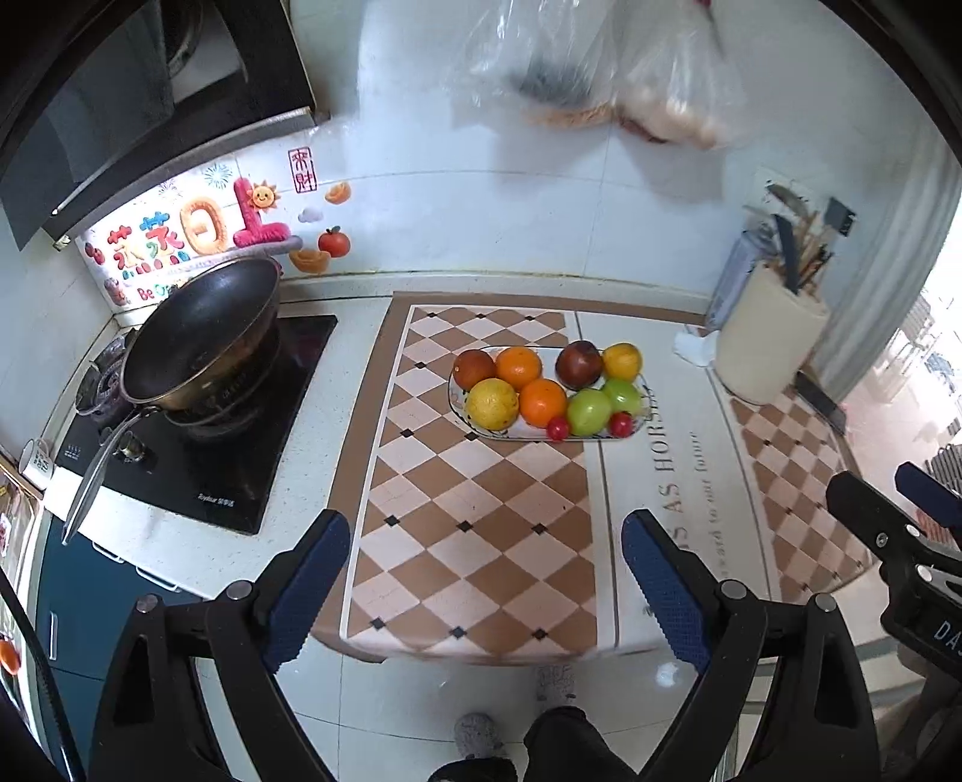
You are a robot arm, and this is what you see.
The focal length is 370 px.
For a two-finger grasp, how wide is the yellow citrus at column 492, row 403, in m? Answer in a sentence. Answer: A gripper closing on the yellow citrus at column 492, row 403 needs an opening of about 0.063 metres.
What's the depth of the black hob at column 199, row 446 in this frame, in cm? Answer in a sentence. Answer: Seen from the camera, the black hob at column 199, row 446 lies at a depth of 43.8 centimetres.
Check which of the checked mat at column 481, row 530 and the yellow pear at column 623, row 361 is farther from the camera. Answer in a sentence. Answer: From the camera's viewpoint, the farther of the checked mat at column 481, row 530 and the yellow pear at column 623, row 361 is the yellow pear.
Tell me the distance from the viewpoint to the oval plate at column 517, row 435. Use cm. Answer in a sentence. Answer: The oval plate at column 517, row 435 appears at a camera distance of 45.7 centimetres.
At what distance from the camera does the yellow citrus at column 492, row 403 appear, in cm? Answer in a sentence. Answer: The yellow citrus at column 492, row 403 lies at roughly 42.2 centimetres from the camera.
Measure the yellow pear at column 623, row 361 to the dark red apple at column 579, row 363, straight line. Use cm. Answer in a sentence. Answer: The yellow pear at column 623, row 361 and the dark red apple at column 579, row 363 sit about 6.1 centimetres from each other.
